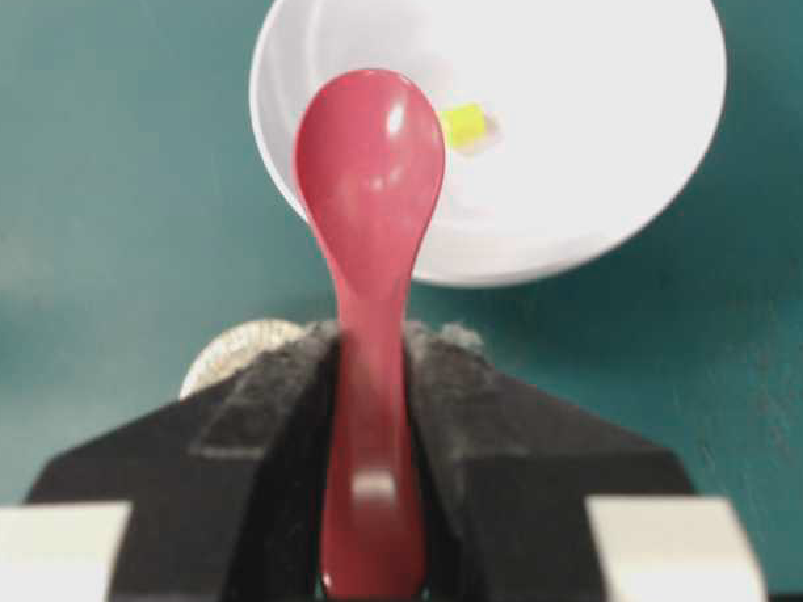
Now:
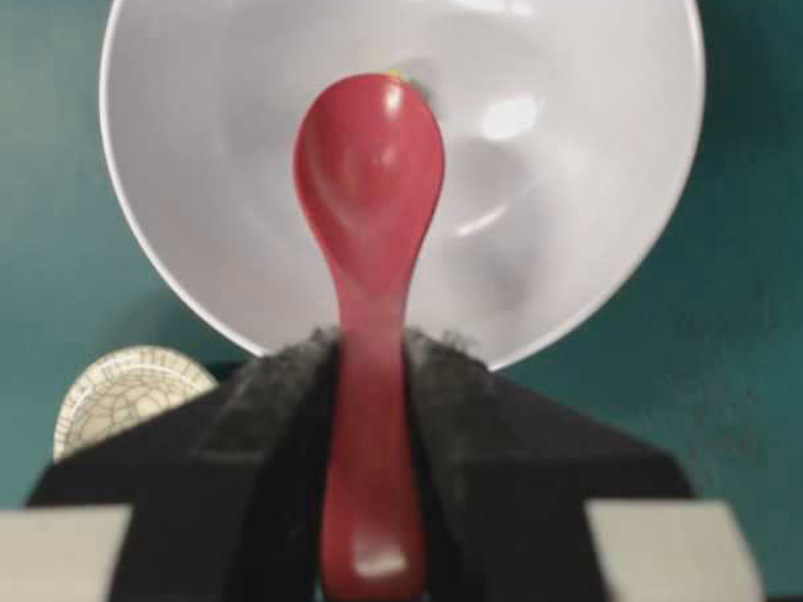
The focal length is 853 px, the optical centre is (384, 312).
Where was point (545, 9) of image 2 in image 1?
[583, 59]
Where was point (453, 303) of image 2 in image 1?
[536, 251]
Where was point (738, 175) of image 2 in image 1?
[749, 179]
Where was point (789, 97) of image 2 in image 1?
[778, 123]
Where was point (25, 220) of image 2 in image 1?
[148, 257]
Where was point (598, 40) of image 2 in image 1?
[629, 65]
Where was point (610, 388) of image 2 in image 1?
[672, 354]
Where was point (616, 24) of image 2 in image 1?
[641, 48]
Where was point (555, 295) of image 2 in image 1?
[625, 218]
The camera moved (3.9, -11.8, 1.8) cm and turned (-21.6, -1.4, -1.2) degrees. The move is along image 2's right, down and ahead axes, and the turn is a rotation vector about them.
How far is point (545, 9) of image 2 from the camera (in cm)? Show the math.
Match in image 1: (583, 59)
Lens distortion: small
With the camera's turn undone = (583, 59) rotated by (21.6, 1.4, 1.2) degrees = (662, -355)
Parallax in y = -355 − 9 = -364 px
Pixels from centre = -355 − 312 = -667 px
Depth = (focal length × move down − pixels from centre × move ahead) ÷ parallax = (853 × (-11.8) − (-667) × 1.8) ÷ (-364) = (-10065.4 − (-1200.6)) ÷ (-364) = -8864.8 ÷ (-364) = 24.4 cm
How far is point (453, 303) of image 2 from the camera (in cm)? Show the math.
Match in image 1: (536, 251)
Lens distortion: small
With the camera's turn undone = (536, 251) rotated by (21.6, 1.4, 1.2) degrees = (580, -96)
Parallax in y = -96 − 303 = -399 px
Pixels from centre = -96 − 312 = -408 px
Depth = (focal length × move down − pixels from centre × move ahead) ÷ parallax = (853 × (-11.8) − (-408) × 1.8) ÷ (-399) = (-10065.4 − (-734.4)) ÷ (-399) = -9331 ÷ (-399) = 23.4 cm
